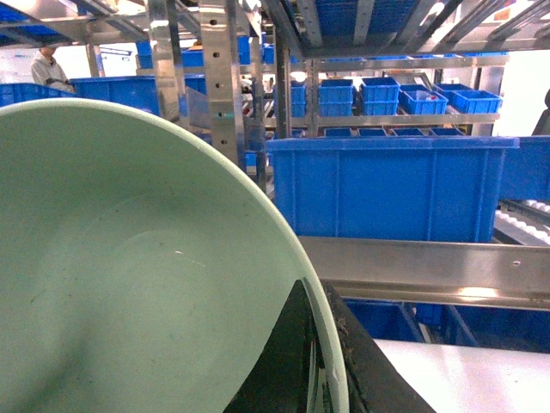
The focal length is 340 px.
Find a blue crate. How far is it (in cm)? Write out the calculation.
Position in the image: (445, 180)
Opposite edges: (275, 189), (498, 189)
Size in the image = 498 - 275 = 223 px
True size: about 32.4 cm
Distance = focal length * true size / size in the image = 340 * 32.4 / 223 = 49.4 cm
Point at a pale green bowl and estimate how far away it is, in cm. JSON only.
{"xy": [151, 267], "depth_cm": 11.4}
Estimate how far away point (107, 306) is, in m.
0.117
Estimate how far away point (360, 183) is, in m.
0.510
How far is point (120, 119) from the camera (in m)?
0.066
